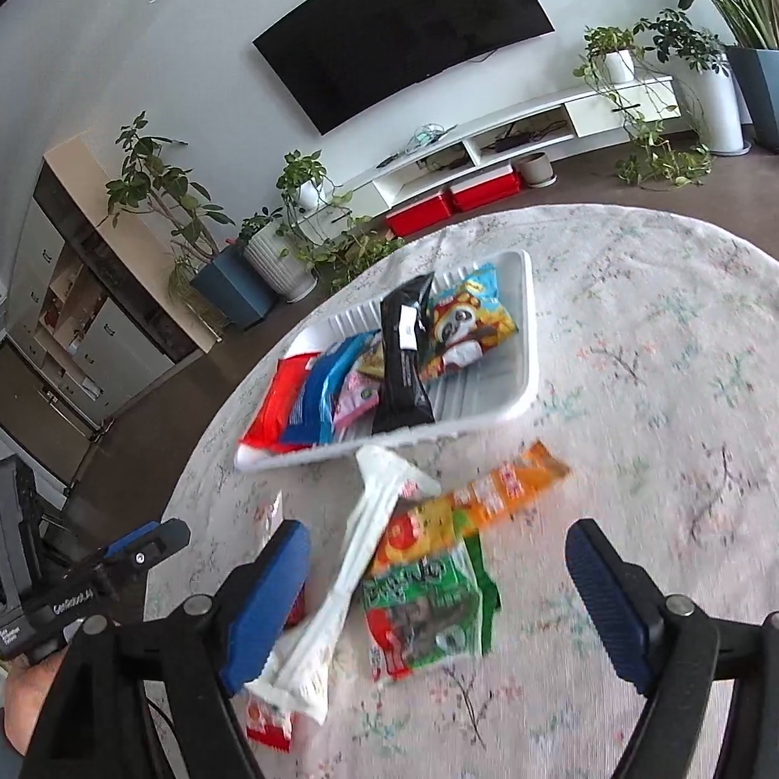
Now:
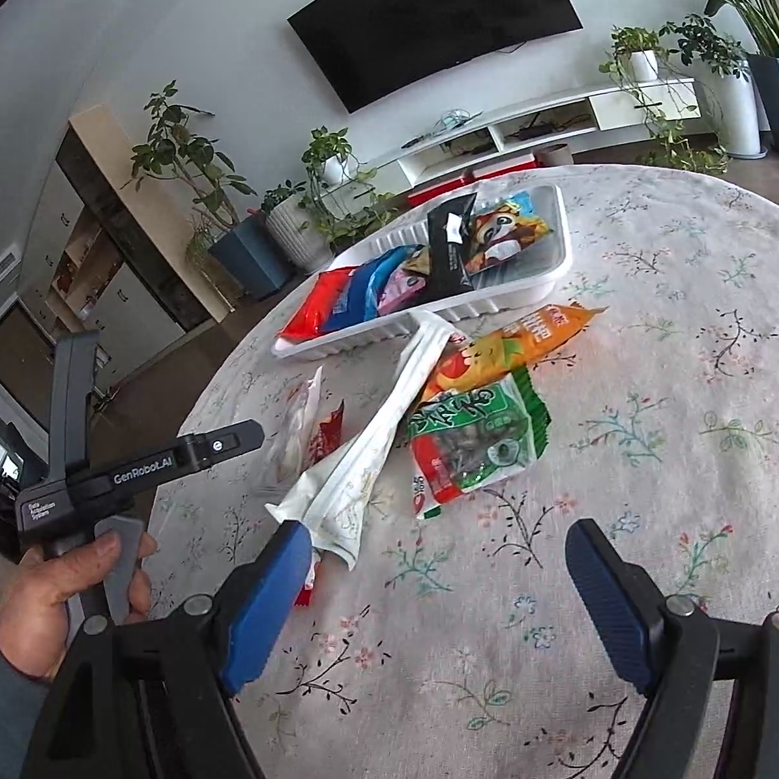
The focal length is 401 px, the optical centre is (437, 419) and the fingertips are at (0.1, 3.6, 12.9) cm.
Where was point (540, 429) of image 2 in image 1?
[488, 619]
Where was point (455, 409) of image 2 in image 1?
[406, 582]
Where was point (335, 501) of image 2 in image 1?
[298, 677]
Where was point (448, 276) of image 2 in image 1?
[401, 394]
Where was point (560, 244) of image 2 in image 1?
[524, 354]
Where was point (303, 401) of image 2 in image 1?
[267, 527]
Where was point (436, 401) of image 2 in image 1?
[387, 571]
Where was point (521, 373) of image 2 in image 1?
[474, 543]
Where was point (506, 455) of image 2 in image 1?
[453, 645]
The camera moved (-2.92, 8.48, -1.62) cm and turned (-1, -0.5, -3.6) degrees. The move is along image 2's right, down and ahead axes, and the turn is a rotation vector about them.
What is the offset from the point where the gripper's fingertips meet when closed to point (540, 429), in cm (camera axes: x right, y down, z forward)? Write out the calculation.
Same point in image 1: (488, 619)
Lens distortion: too large to triangulate
Depth ≈ 18.2 cm
Right of the camera = (x − centre x) × depth ÷ focal length = (540 − 437) × 18.2 ÷ 401 = 4.7 cm
Down from the camera = (y − centre y) × depth ÷ focal length = (429 − 419) × 18.2 ÷ 401 = 0.5 cm
From the fingertips = (right, down, depth) − fingertips = (4.7, 0.5, 18.2) − (0.1, 3.6, 12.9) = (4.6, -3.1, 5.3) cm
Between the fingers? no
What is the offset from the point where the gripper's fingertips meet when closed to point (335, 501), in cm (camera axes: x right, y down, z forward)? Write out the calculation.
Same point in image 1: (298, 677)
Lens distortion: too large to triangulate
Depth ≈ 18.2 cm
Right of the camera ≈ -4.8 cm
Down from the camera ≈ 3.8 cm
From the fingertips = (right, down, depth) − fingertips = (-4.8, 3.8, 18.2) − (0.1, 3.6, 12.9) = (-4.9, 0.2, 5.3) cm
Between the fingers? no
